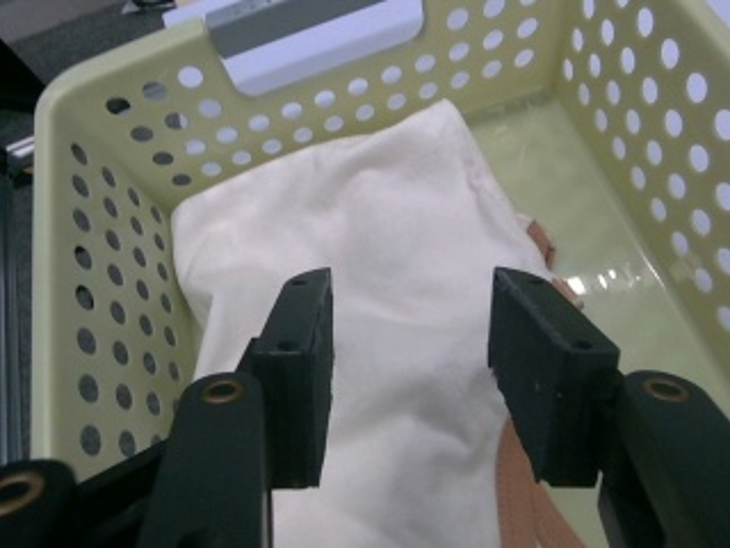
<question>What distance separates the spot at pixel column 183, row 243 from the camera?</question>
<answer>22.3 centimeters</answer>
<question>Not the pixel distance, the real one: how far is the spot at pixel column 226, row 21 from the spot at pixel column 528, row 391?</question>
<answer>16.2 centimeters</answer>
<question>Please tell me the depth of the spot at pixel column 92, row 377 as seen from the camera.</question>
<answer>14.6 centimeters</answer>
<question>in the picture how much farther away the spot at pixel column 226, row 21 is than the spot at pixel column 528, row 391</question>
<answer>9.1 centimeters</answer>
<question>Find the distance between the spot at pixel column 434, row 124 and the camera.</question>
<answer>20.6 centimeters</answer>
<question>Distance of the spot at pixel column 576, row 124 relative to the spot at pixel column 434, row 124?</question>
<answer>6.8 centimeters</answer>
